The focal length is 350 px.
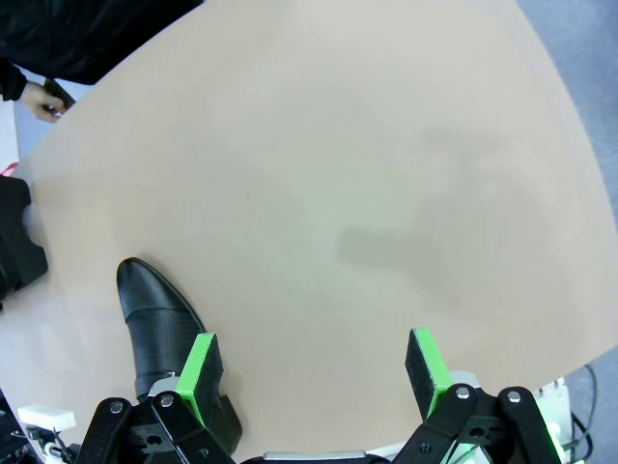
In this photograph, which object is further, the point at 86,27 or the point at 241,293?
the point at 86,27

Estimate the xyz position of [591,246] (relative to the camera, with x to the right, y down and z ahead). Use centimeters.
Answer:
(31.3, 0.8, 29.8)

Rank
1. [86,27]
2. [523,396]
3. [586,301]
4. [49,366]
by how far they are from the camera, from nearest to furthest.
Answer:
[523,396] → [586,301] → [86,27] → [49,366]

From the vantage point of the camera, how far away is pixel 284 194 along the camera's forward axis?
0.364 meters

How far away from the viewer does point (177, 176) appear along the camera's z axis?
1.277ft

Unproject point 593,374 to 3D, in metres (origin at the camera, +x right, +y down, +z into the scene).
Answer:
(1.163, 0.551, 1.012)

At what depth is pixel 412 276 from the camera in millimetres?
346

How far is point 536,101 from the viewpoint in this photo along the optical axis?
0.297 meters

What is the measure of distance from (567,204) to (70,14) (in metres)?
0.731

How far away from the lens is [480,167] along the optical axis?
0.320 metres

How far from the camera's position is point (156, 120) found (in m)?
0.388

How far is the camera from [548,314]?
0.316 meters

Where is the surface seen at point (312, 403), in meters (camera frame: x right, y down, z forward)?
(0.004, 0.193, 0.383)

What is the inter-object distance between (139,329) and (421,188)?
348 mm

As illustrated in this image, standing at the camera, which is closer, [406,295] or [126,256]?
[406,295]

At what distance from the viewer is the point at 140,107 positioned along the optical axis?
1.286 feet

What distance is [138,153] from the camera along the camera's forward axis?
398 mm

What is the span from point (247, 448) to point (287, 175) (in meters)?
0.357

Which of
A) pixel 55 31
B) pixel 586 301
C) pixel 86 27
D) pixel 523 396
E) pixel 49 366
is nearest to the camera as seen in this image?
pixel 523 396

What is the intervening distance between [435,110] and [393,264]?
0.163 meters

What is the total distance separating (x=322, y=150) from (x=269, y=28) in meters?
0.160

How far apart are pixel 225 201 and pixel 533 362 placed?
1.301 feet

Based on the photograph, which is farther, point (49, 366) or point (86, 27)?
point (49, 366)
